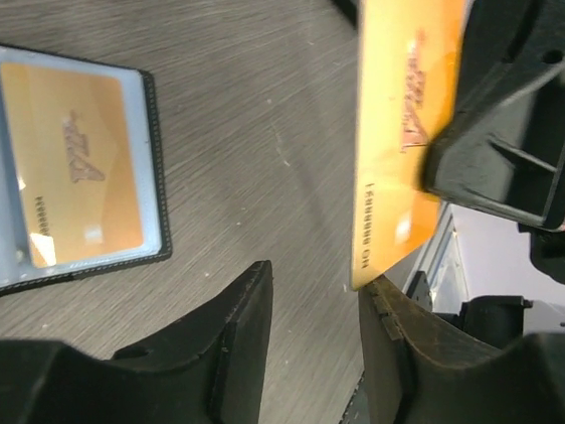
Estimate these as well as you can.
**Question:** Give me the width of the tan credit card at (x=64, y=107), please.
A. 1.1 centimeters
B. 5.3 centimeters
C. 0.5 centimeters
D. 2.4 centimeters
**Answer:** B.

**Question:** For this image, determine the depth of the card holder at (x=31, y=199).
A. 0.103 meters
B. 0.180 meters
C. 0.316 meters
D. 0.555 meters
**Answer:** B.

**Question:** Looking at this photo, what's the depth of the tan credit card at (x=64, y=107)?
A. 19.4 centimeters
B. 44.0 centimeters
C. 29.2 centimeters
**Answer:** A.

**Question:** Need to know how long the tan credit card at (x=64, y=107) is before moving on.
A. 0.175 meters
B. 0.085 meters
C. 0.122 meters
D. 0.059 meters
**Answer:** B.

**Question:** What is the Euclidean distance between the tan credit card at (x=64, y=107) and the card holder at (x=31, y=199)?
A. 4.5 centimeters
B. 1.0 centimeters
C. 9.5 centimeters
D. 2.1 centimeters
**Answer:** A.

